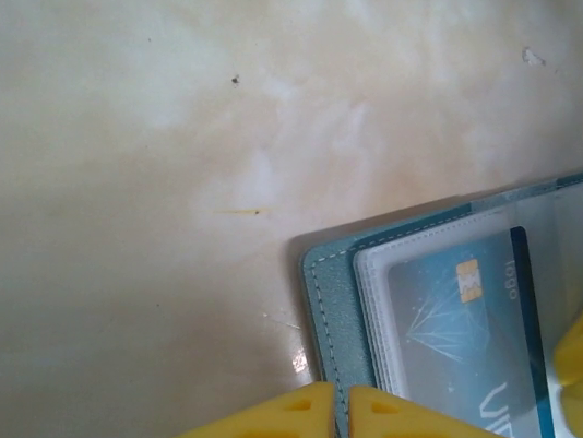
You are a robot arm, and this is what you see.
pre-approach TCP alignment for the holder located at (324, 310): Left by 0.4 cm; up by 1.5 cm
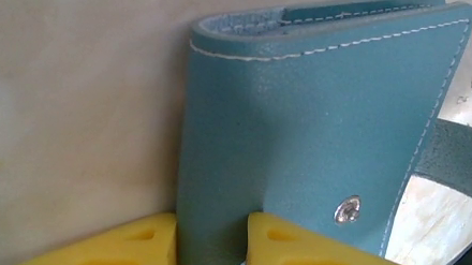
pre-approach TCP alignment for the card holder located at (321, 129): Right by 2.2 cm; up by 2.6 cm
